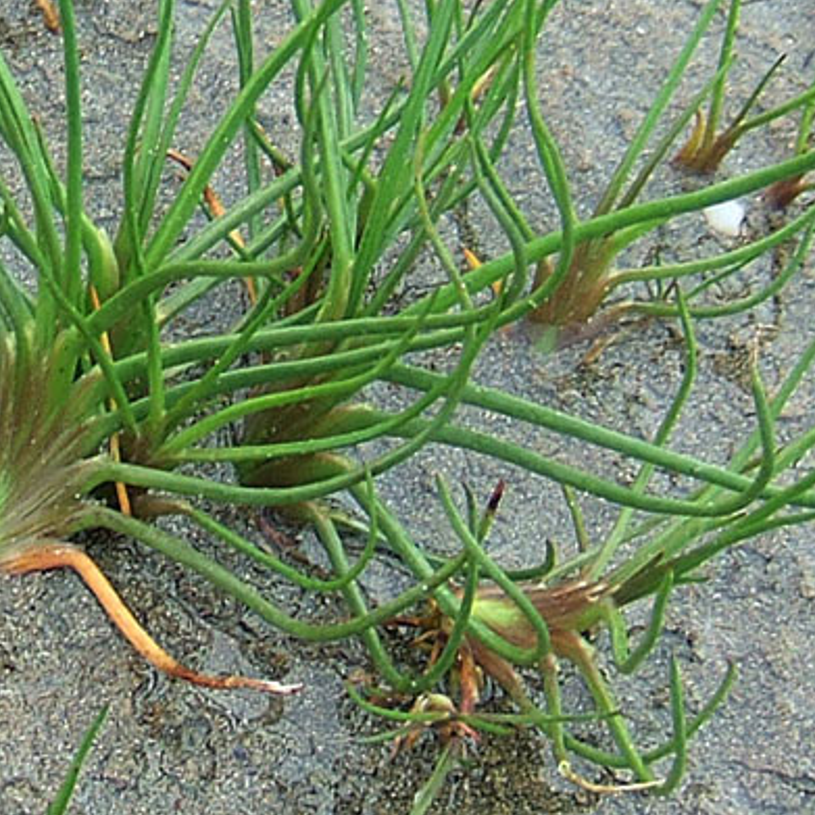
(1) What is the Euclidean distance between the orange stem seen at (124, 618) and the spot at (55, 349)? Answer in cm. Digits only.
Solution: 4.6
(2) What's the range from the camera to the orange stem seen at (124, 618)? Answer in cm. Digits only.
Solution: 38.4
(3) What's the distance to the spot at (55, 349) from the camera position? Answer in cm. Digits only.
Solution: 36.9
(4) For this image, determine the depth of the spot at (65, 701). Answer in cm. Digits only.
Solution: 38.0
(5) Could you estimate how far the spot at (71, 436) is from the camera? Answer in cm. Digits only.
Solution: 37.6
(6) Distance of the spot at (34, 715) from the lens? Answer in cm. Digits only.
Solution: 37.9
